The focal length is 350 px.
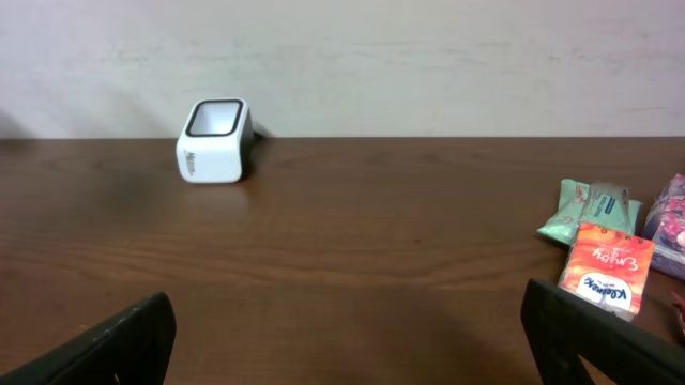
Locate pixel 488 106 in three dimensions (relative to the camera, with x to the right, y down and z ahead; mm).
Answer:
(244, -139, 567)

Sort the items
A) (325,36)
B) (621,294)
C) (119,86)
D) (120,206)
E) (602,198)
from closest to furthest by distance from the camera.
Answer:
(621,294) → (602,198) → (120,206) → (325,36) → (119,86)

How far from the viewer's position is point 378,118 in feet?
1.945

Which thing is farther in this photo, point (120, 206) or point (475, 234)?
point (120, 206)

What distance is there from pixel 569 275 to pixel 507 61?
1.196ft

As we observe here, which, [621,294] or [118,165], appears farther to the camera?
[118,165]

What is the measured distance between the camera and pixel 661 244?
0.307 meters

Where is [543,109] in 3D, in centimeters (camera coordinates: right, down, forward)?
(33.2, -13.3, 56.2)

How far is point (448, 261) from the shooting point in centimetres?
34.5

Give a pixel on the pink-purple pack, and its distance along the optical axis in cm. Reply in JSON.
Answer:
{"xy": [672, 224], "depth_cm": 30.4}

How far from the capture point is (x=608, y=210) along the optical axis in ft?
1.099

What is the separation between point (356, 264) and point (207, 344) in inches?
5.89

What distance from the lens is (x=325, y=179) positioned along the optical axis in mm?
493

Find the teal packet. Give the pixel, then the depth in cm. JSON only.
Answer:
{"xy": [589, 208], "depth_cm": 34.4}

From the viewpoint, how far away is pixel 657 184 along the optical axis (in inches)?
17.78

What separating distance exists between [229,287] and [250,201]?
0.147 m

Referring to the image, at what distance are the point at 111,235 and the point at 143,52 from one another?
1.085 feet

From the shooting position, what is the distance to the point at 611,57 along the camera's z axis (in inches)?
20.29

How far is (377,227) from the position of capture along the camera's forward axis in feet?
1.294
